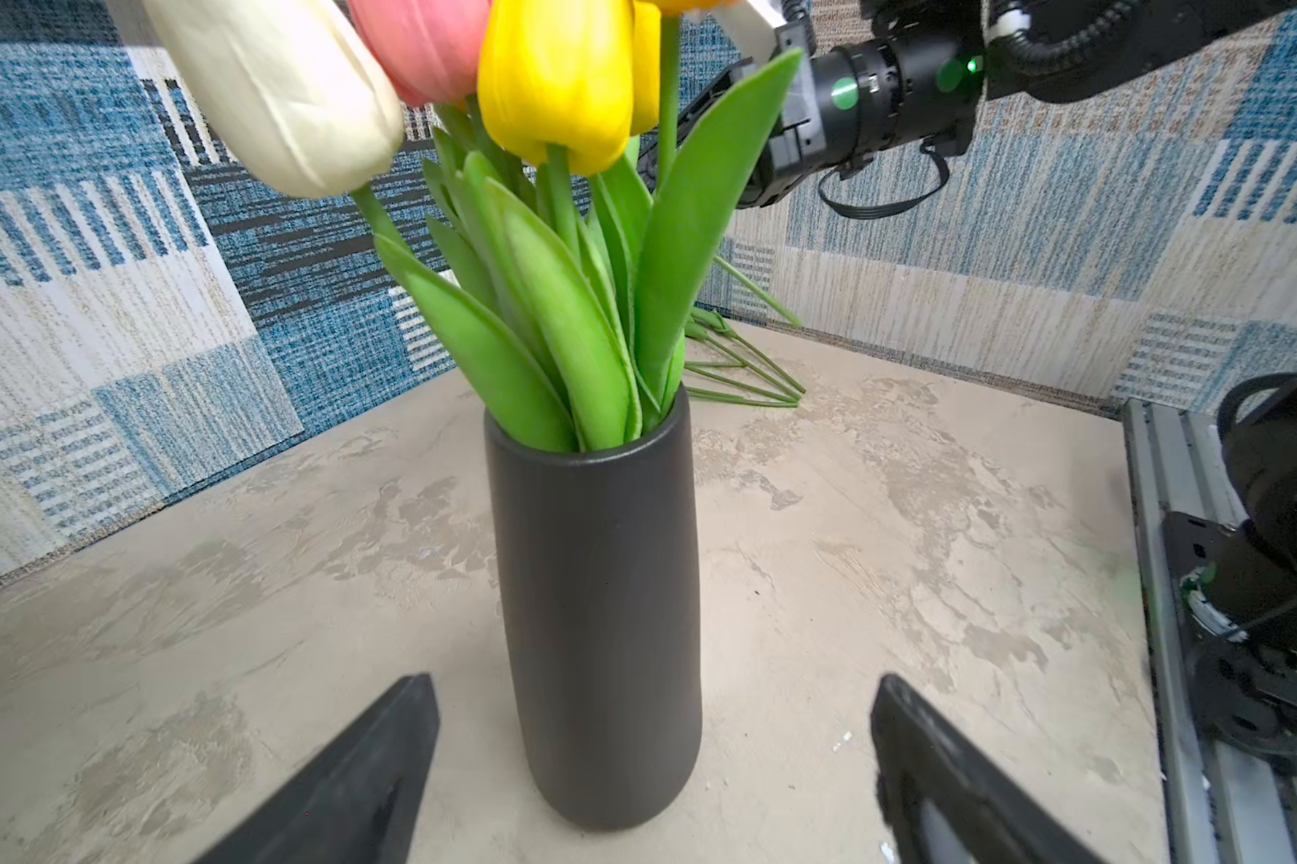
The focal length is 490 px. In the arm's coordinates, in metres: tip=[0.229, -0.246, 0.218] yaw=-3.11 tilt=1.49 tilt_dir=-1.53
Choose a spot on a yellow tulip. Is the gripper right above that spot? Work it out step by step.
Yellow tulip: pixel (557, 46)
Where the gripper would land: below the picture
Gap right in the picture ≈ -0.014 m
Gap up in the picture ≈ 0.066 m
Picture right, in the arm's axes = (cos(yaw), sin(yaw)) = (cos(-3.11), sin(-3.11)) = (-1.000, -0.032)
Picture up, in the arm's axes = (-sin(yaw), cos(yaw)) = (0.032, -1.000)
Move = gap right × picture right + gap up × picture up = -0.014 × (-1.000, -0.032) + 0.066 × (0.032, -1.000) = (0.016, -0.066) m
Target = tip + move = (0.229, -0.246) + (0.016, -0.066) = (0.245, -0.312) m
Length of the move = √(0.016² + (-0.066)²) = 0.068 m
Lined up (within 0.02 m)? 0.068 ≥ 0.02, so no
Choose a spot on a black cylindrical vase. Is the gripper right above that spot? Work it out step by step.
Black cylindrical vase: pixel (596, 514)
Where the gripper would land: below the picture
Gap right in the picture ≈ -0.016 m
Gap up in the picture ≈ 0.063 m
Picture right, in the arm's axes = (cos(yaw), sin(yaw)) = (cos(-3.11), sin(-3.11)) = (-1.000, -0.032)
Picture up, in the arm's axes = (-sin(yaw), cos(yaw)) = (0.032, -1.000)
Move = gap right × picture right + gap up × picture up = -0.016 × (-1.000, -0.032) + 0.063 × (0.032, -1.000) = (0.018, -0.062) m
Target = tip + move = (0.229, -0.246) + (0.018, -0.062) = (0.247, -0.308) m
Length of the move = √(0.018² + (-0.062)²) = 0.065 m
Lined up (within 0.02 m)? 0.065 ≥ 0.02, so no
